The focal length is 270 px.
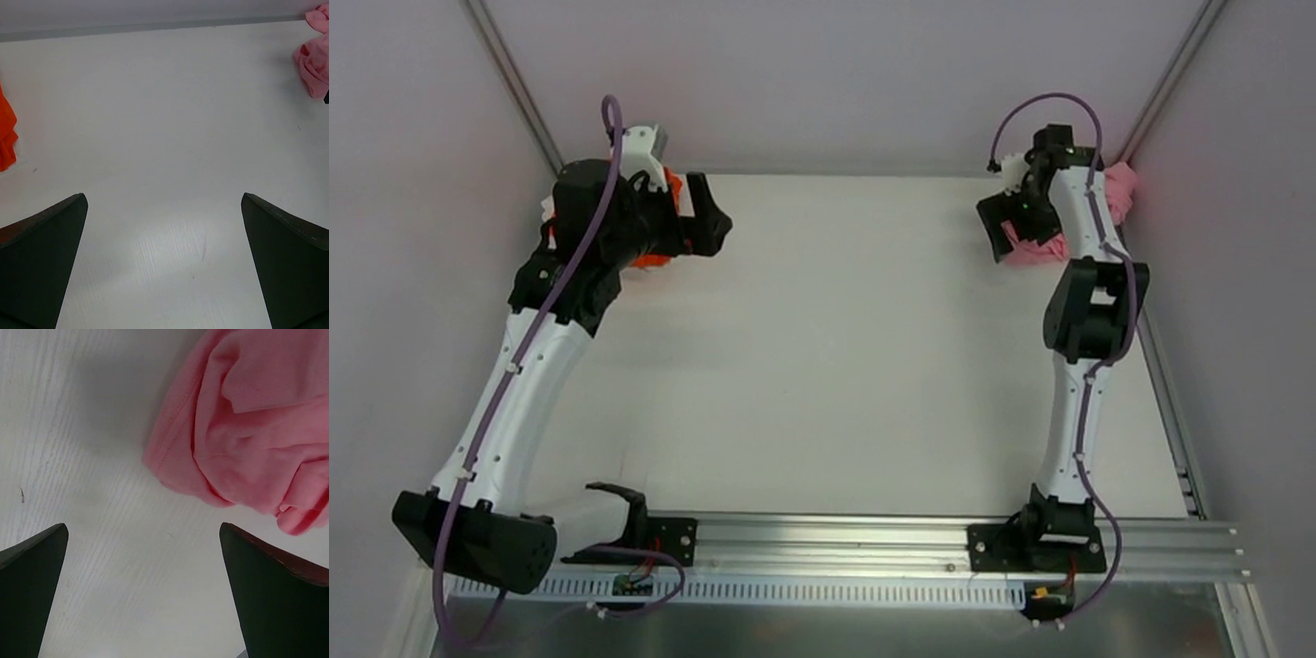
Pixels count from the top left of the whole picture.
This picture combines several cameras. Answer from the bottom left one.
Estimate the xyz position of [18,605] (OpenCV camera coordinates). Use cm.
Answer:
(-5.2, 4.0, 8.9)

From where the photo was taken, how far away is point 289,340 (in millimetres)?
124

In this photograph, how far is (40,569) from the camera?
0.109 metres

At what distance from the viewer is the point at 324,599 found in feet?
0.215

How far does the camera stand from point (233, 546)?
0.427ft

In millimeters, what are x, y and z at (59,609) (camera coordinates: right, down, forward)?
(-106, 117, 259)

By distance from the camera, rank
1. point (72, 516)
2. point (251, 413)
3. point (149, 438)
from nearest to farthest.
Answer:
point (251, 413) < point (149, 438) < point (72, 516)

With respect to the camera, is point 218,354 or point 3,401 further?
point 3,401

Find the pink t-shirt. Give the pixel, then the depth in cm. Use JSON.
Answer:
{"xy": [267, 432], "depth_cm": 15.7}

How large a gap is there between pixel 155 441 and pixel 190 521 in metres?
0.082

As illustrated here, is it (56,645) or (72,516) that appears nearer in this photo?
(72,516)

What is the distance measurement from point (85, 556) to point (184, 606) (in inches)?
4.66

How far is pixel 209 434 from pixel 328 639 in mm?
115

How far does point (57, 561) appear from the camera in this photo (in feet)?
0.428

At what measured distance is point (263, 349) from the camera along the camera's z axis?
12.8 centimetres

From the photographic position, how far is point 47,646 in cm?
28.9

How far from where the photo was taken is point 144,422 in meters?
0.176

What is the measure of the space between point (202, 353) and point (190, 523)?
0.415 ft
